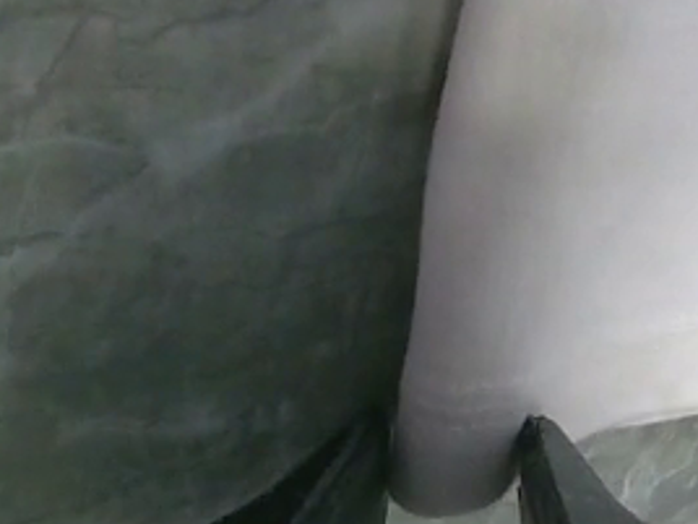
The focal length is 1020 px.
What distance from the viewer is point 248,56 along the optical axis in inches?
4.53

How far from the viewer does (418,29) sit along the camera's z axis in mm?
121

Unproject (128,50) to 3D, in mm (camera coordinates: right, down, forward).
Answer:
(-22, -22, 110)

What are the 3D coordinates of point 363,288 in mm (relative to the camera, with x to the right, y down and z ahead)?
(2, 4, 137)

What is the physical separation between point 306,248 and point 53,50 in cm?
3.9

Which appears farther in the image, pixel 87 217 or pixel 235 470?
pixel 235 470

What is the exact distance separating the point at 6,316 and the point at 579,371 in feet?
0.27

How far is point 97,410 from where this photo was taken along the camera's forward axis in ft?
0.43

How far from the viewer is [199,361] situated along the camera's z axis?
0.438 feet

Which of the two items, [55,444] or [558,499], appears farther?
[55,444]

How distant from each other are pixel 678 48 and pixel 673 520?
106mm

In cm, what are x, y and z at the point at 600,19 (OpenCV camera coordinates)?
(3.1, -3.0, 12.4)

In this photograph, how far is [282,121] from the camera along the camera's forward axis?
121 mm

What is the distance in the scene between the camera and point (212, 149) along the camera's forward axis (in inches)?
4.69

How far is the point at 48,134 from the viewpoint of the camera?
0.367 ft

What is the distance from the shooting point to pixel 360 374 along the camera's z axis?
0.14m

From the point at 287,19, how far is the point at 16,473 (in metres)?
0.07

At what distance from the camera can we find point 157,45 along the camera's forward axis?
0.364 feet

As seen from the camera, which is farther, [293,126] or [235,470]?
[235,470]

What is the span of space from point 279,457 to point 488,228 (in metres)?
0.04
